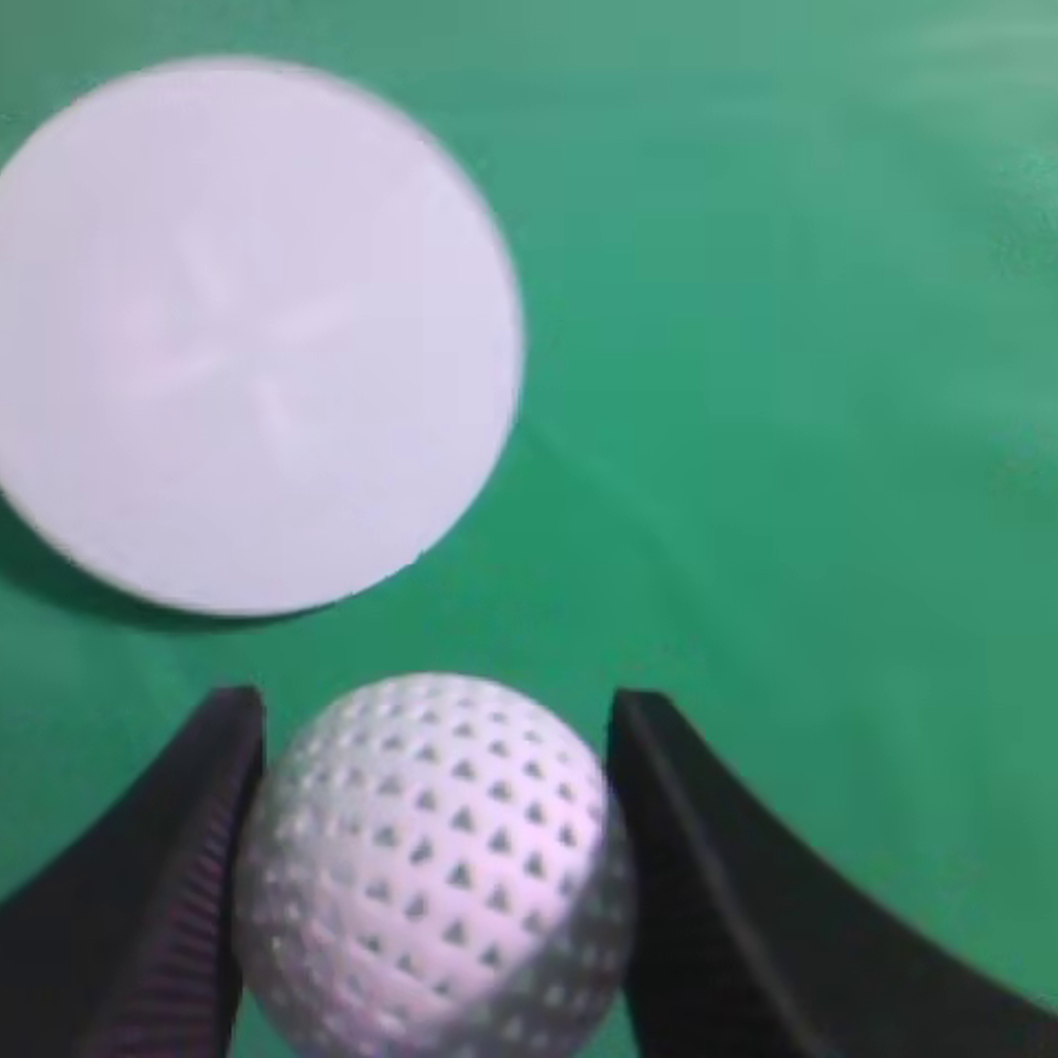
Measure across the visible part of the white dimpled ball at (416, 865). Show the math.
Physical size ≈ 3.5 cm
Endpoints: (241, 865), (631, 865)
Size in pixels = 631 - 241 = 390 px
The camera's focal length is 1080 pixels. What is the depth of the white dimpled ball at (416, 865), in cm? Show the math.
Distance = focal length × physical size / size in pixels = 1080 × 3.5 / 390 = 9.7 cm
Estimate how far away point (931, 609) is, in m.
0.244
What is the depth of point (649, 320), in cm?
24.0
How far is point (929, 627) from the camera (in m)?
0.244
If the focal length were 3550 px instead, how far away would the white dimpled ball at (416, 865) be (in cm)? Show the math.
Distance = focal length × physical size / size in pixels = 3550 × 3.5 / 390 = 31.9 cm
